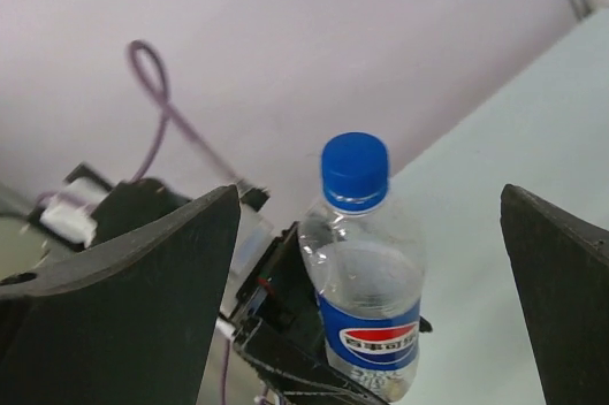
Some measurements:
**Question:** What's the depth of the bottle in this frame? Roughly is fine.
**Answer:** Around 9 inches.

**Question:** Could you tell me the width of the blue cap? Roughly is fine.
**Answer:** Around 1 inch.

**Question:** What is the direct line distance between the blue cap at [356, 165] and the bottle at [360, 244]? Roughly is fine.
**Answer:** Around 2 inches.

